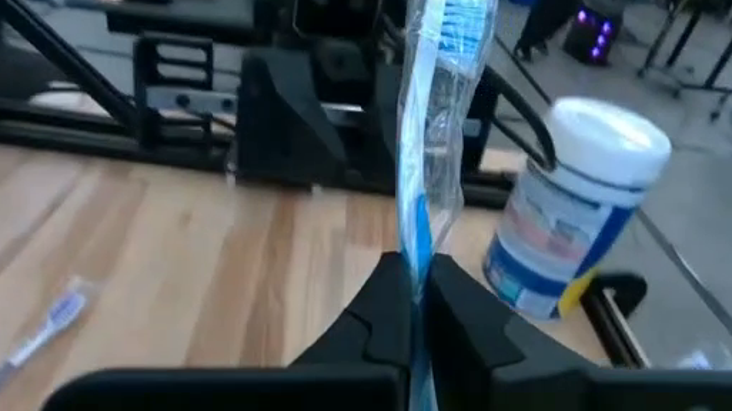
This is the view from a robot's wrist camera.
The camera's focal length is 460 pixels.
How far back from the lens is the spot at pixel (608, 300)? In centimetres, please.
50.9 centimetres
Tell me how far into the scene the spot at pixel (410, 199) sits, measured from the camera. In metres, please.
0.101 metres
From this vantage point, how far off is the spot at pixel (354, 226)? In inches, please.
22.1 inches
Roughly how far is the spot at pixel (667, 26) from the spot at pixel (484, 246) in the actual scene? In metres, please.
5.172 metres
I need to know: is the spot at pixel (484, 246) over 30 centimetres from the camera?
yes
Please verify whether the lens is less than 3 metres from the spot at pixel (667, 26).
no
